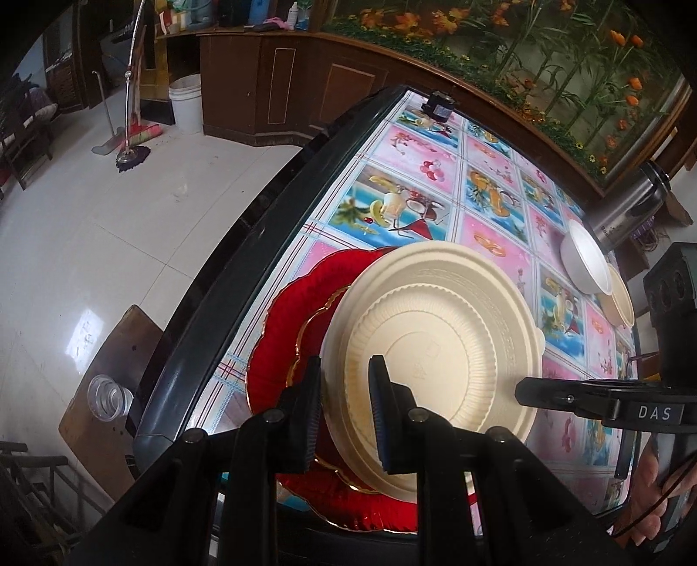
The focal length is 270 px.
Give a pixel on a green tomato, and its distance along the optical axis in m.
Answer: Not found.
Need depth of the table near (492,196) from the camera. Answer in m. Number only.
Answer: 0.374
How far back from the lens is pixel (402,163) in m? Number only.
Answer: 0.342
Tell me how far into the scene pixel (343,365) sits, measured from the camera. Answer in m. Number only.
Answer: 0.116
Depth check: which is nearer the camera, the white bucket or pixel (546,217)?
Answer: pixel (546,217)
